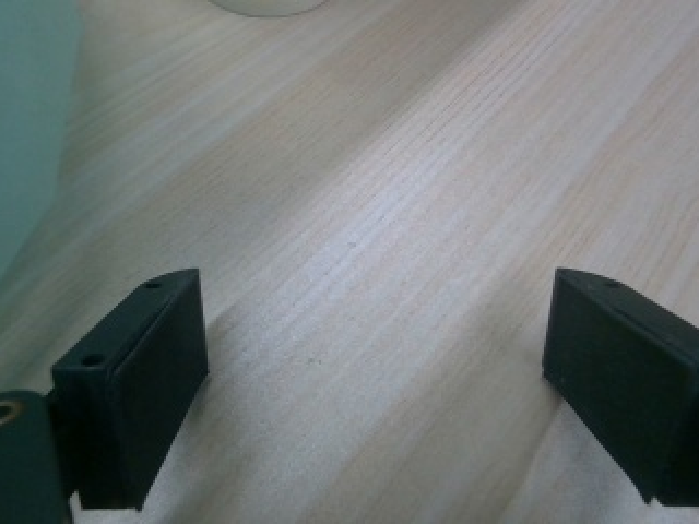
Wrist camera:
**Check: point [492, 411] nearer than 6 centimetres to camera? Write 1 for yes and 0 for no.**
0

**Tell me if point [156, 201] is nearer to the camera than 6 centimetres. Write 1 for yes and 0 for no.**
0

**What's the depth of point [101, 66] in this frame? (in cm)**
14.4

